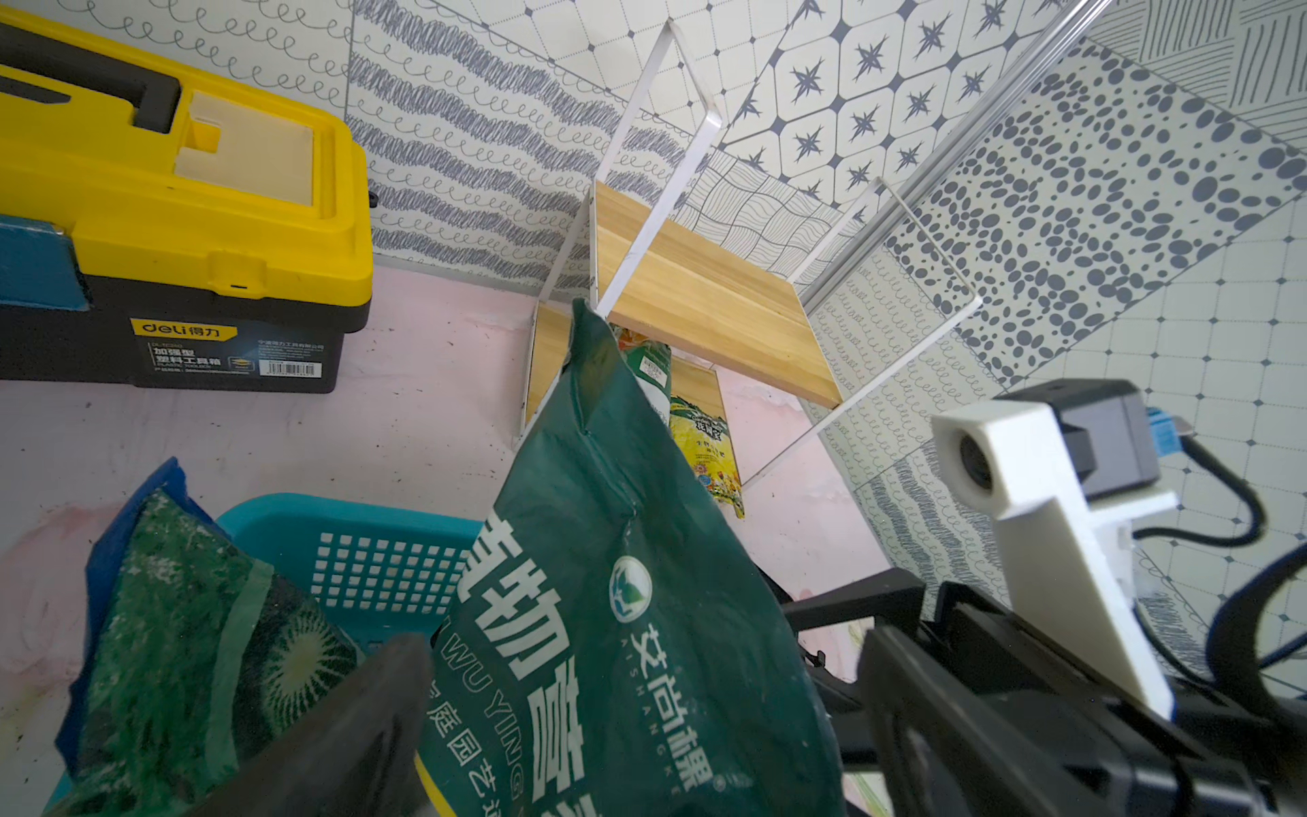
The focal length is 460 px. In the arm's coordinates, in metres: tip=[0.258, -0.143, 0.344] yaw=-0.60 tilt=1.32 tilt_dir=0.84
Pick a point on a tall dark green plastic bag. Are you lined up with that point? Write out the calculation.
Tall dark green plastic bag: at (623, 693)
Going straight down, the gripper lands at: (507, 759)
Error right in the picture ≈ 0.017 m
Error up in the picture ≈ 0.008 m
Picture right, in the arm's axes = (cos(yaw), sin(yaw)) = (cos(-0.60), sin(-0.60)) = (0.825, -0.565)
Picture up, in the arm's axes = (-sin(yaw), cos(yaw)) = (0.565, 0.825)
Move = error right × picture right + error up × picture up = 0.017 × (0.825, -0.565) + 0.008 × (0.565, 0.825) = (0.019, -0.003) m
Goal = tip + move = (0.258, -0.143) + (0.019, -0.003) = (0.277, -0.146) m
Distance to move = √(0.019² + (-0.003)²) = 0.019 m
Lined up (within 0.02 m)? 0.019 < 0.02, so yes
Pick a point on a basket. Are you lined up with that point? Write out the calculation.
Basket: at (378, 559)
Going straight down, the gripper lands at: (507, 759)
Error right in the picture ≈ -0.074 m
Error up in the picture ≈ 0.120 m
Picture right, in the arm's axes = (cos(yaw), sin(yaw)) = (cos(-0.60), sin(-0.60)) = (0.825, -0.565)
Picture up, in the arm's axes = (-sin(yaw), cos(yaw)) = (0.565, 0.825)
Move = error right × picture right + error up × picture up = -0.074 × (0.825, -0.565) + 0.120 × (0.565, 0.825) = (0.007, 0.141) m
Goal = tip + move = (0.258, -0.143) + (0.007, 0.141) = (0.265, -0.002) m
Distance to move = √(0.007² + 0.141²) = 0.141 m
Lined up (within 0.02 m)? 0.141 ≥ 0.02, so no
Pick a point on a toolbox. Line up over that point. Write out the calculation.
Toolbox: at (188, 231)
Going straight down, the gripper lands at: (507, 759)
Error right in the picture ≈ -0.235 m
Error up in the picture ≈ 0.230 m
Picture right, in the arm's axes = (cos(yaw), sin(yaw)) = (cos(-0.60), sin(-0.60)) = (0.825, -0.565)
Picture up, in the arm's axes = (-sin(yaw), cos(yaw)) = (0.565, 0.825)
Move = error right × picture right + error up × picture up = -0.235 × (0.825, -0.565) + 0.230 × (0.565, 0.825) = (-0.064, 0.323) m
Goal = tip + move = (0.258, -0.143) + (-0.064, 0.323) = (0.194, 0.180) m
Distance to move = √((-0.064)² + 0.323²) = 0.329 m
Already lined up (within 0.02 m)? 0.329 ≥ 0.02, so no
